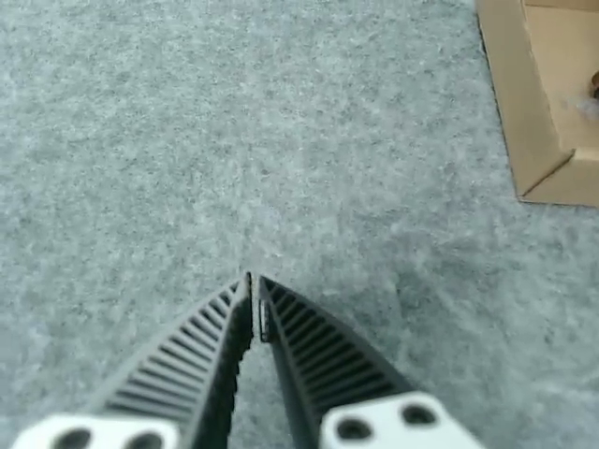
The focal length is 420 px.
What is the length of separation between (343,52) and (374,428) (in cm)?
20.3

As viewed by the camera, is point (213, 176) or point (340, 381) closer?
point (340, 381)

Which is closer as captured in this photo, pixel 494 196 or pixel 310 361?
pixel 310 361

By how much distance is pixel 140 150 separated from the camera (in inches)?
7.73

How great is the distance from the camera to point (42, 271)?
0.174 metres

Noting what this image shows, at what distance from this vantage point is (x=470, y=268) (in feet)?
0.588

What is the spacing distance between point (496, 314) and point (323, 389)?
115 millimetres

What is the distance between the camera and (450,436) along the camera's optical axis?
71 millimetres

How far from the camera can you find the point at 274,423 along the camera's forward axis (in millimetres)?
150

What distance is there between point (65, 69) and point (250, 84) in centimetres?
9.2

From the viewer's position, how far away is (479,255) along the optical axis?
18.2 centimetres

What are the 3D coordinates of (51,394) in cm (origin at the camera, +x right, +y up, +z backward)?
(-9.2, -6.2, -15.7)

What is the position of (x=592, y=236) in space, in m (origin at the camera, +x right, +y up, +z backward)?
(0.129, -0.004, -0.186)

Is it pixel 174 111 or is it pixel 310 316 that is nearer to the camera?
pixel 310 316

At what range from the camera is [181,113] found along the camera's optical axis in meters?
0.202

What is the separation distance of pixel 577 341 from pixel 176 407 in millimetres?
160

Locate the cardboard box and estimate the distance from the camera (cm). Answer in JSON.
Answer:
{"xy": [534, 112], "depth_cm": 19.1}

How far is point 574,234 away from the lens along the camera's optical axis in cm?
18.7
